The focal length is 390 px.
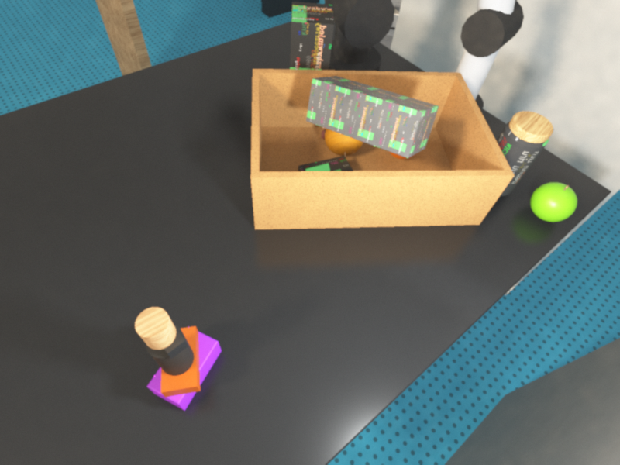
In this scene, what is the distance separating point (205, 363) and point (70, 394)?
6.53 inches

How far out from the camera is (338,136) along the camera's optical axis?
26.62 inches

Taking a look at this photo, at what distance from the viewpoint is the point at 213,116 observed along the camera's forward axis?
2.546 ft

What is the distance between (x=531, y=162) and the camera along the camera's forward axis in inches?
24.84

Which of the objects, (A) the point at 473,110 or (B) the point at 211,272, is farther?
(A) the point at 473,110

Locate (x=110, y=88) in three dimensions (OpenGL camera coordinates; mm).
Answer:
(-417, 300, -805)

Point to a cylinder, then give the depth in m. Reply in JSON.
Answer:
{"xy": [155, 328], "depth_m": 0.344}

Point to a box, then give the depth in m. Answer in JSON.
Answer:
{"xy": [371, 115], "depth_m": 0.571}

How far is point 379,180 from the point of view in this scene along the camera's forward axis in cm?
54.8

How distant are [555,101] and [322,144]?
733 millimetres

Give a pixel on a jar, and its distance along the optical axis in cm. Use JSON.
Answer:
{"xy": [523, 143], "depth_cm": 60.1}

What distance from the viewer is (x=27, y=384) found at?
46.6 cm

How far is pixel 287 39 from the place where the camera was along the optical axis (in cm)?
96.8

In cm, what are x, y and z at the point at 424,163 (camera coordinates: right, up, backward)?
(21.7, 13.0, -73.3)

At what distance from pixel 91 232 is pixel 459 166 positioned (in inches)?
24.80

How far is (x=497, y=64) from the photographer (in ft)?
3.67

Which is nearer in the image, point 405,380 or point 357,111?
point 405,380

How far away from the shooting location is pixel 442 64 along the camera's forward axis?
4.141 ft

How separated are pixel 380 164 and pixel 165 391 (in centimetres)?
51.6

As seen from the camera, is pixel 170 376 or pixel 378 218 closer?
pixel 170 376
